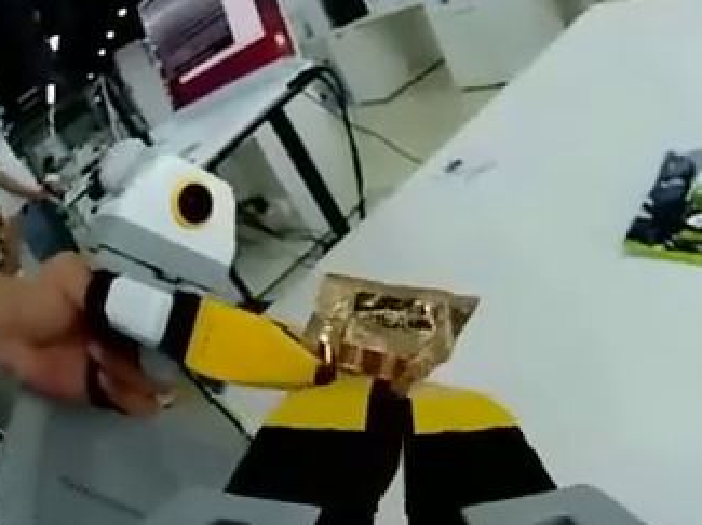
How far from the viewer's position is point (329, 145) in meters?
2.08

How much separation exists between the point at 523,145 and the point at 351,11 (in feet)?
10.89

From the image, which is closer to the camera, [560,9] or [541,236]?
[541,236]

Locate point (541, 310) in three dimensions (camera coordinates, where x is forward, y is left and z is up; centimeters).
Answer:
(31.3, -13.7, -3.8)

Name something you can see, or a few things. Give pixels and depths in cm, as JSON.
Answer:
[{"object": "gold packet", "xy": [392, 322], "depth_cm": 13.0}, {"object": "green sachet", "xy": [700, 204], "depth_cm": 28.8}]

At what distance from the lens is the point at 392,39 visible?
3389 millimetres

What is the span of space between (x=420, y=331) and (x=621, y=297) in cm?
22.9

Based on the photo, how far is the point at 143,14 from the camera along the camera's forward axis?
681 millimetres

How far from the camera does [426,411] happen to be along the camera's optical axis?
100 millimetres

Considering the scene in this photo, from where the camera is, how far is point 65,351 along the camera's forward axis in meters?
0.23

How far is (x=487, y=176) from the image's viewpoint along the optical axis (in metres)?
0.50

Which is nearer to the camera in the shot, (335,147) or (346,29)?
(335,147)

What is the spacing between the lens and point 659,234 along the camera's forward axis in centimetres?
29.4

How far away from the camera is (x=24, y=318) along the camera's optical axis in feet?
0.70

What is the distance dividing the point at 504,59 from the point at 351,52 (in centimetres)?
136.1

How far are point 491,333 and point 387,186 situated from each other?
2044mm

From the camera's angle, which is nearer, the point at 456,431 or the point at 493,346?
the point at 456,431

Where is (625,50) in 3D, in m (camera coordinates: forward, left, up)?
(0.585, -0.446, 0.329)
